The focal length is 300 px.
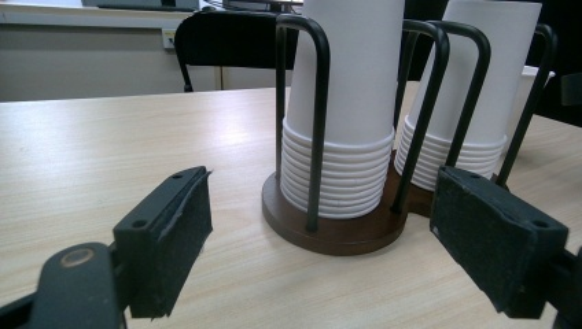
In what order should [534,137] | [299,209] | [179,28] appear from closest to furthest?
[299,209] → [534,137] → [179,28]

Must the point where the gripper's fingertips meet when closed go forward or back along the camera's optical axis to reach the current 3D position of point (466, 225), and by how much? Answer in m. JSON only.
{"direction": "back", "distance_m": 0.033}

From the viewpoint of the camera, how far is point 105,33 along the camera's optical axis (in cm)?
126.1

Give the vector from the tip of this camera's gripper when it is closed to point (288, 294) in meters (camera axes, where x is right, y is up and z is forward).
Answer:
(-0.011, -0.062, 0.045)

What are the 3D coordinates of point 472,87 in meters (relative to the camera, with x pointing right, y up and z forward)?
(0.111, 0.047, 0.180)

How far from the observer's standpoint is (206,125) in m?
0.37

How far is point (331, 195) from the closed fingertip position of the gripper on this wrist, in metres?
0.08

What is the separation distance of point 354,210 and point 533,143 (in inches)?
12.40

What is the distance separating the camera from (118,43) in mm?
1297

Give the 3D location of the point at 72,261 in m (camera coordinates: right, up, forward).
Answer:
(-0.044, -0.019, 0.059)

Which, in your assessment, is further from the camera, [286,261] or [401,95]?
[401,95]

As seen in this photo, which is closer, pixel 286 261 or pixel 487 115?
pixel 286 261

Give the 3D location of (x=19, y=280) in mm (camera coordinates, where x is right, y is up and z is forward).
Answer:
(-145, -62, 158)

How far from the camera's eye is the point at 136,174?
0.26 meters

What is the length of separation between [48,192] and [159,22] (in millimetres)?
1330

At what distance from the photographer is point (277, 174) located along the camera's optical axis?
0.758ft

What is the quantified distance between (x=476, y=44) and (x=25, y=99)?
65.38 inches

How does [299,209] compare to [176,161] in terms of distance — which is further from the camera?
[176,161]

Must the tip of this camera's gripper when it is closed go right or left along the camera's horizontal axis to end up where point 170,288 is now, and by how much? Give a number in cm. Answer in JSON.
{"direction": "left", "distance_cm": 3.8}

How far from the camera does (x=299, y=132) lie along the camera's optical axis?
0.604 ft

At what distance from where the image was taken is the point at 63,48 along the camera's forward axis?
4.035 feet

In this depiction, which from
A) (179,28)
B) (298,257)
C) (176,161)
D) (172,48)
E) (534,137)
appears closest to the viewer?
(298,257)

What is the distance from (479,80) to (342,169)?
0.321ft

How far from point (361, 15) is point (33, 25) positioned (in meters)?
1.53

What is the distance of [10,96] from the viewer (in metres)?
1.24

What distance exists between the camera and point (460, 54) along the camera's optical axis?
0.636ft

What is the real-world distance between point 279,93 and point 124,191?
145 millimetres
